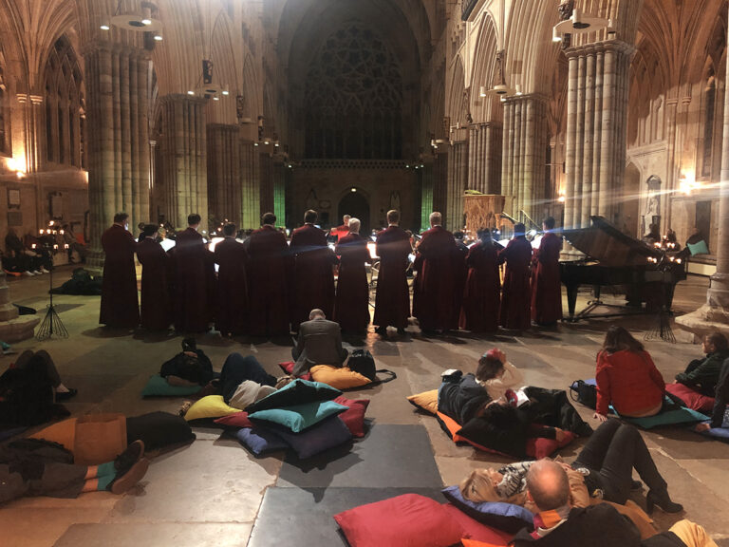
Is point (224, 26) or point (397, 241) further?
point (224, 26)

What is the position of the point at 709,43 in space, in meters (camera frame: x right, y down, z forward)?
(11.76, -7.85, 19.70)

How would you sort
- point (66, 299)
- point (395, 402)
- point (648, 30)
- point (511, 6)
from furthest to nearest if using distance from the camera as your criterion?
point (648, 30)
point (511, 6)
point (66, 299)
point (395, 402)

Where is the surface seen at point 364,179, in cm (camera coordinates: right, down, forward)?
(3, -693, 4244)

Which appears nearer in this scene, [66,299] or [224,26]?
[66,299]

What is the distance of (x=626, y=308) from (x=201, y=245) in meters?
7.95

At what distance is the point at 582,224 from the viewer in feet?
41.6

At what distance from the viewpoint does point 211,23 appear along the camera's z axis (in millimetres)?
19469

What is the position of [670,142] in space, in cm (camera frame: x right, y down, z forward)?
(1130, -482, 2134)

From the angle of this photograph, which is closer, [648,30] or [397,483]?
[397,483]

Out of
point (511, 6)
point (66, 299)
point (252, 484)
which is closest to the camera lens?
point (252, 484)

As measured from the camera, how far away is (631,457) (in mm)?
3510

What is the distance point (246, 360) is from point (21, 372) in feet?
6.18

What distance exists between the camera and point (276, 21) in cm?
3559

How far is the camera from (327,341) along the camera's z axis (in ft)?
20.0

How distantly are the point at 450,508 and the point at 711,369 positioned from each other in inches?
123

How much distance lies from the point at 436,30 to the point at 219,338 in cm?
2960

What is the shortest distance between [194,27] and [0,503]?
17494 mm

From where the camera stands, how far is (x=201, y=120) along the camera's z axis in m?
18.7

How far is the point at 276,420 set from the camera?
4.47 m

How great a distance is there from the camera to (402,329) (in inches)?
344

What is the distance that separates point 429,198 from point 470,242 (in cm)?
2320

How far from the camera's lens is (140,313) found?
904 centimetres
